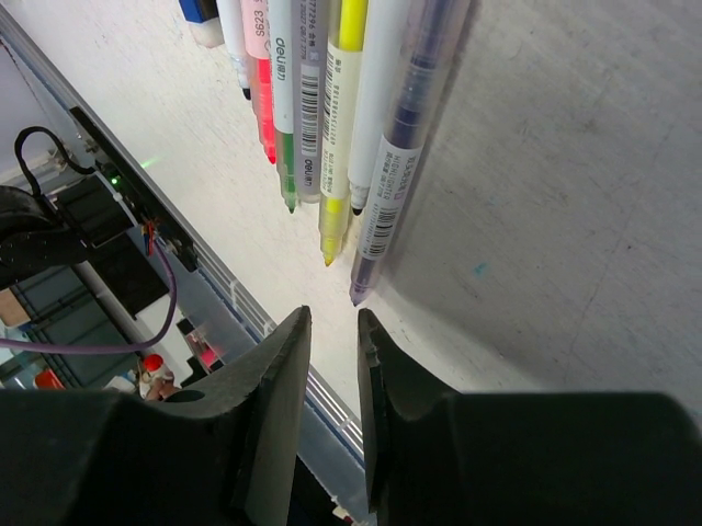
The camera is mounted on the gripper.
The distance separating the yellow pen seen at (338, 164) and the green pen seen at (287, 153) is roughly 2.7 centimeters.
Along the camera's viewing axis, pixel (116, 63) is 24.4 centimeters out.
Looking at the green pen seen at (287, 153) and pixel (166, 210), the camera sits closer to the green pen seen at (287, 153).
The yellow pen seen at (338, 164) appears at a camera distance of 11.9 centimeters.
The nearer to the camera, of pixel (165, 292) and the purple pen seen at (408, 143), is the purple pen seen at (408, 143).
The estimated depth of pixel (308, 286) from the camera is 22.2 centimeters.
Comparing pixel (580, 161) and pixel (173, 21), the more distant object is pixel (173, 21).
